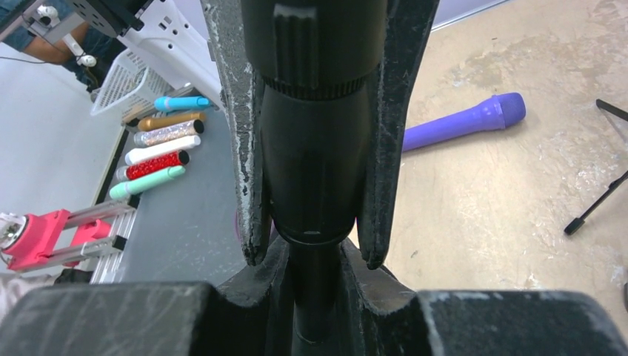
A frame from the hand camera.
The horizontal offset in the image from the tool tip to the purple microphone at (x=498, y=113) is 24.6cm right.
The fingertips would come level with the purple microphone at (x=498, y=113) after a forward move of 28.5cm.
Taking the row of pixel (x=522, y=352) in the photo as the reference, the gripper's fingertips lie above it.
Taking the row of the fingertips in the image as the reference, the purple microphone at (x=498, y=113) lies above it.
